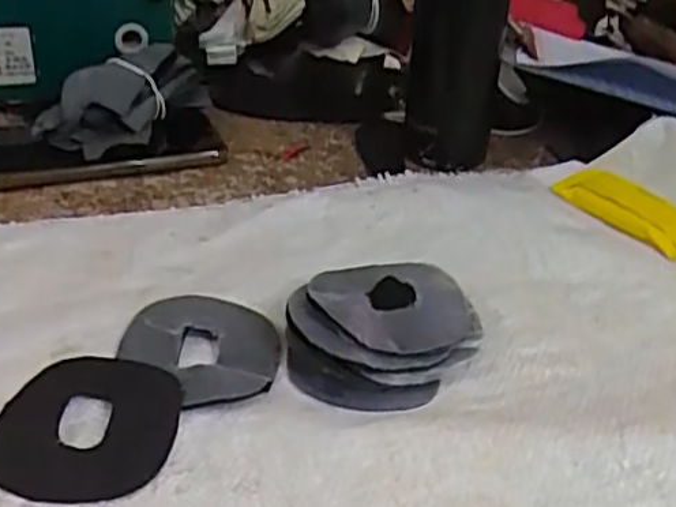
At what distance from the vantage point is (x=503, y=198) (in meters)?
0.549

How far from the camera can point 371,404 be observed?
0.381m

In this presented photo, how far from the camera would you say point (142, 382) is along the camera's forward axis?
0.378 m

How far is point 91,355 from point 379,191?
24.0cm

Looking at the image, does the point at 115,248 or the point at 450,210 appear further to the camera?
the point at 450,210

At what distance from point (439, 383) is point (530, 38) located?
37.3 cm

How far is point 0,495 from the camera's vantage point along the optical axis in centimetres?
32.2

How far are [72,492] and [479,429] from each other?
6.98 inches

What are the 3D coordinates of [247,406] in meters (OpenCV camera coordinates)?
(-0.042, 0.070, 0.371)

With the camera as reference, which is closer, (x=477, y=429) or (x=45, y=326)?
(x=477, y=429)

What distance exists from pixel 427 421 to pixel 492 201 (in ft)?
0.715

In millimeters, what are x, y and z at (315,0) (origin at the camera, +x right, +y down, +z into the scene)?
(-21, -236, 753)

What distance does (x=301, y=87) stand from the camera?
67.9 cm

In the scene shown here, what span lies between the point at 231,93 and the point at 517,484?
421 millimetres

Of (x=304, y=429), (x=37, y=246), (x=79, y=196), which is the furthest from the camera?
(x=79, y=196)

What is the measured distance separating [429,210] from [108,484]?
28.6cm

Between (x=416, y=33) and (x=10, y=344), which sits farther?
(x=416, y=33)

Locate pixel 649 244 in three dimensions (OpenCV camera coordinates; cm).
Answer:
(20.1, -0.6, 52.0)

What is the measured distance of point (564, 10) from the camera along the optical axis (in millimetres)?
747

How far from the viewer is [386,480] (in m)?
0.343

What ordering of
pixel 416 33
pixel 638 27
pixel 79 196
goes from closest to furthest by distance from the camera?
1. pixel 79 196
2. pixel 416 33
3. pixel 638 27

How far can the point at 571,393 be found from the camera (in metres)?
0.397

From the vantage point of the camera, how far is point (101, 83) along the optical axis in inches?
23.16
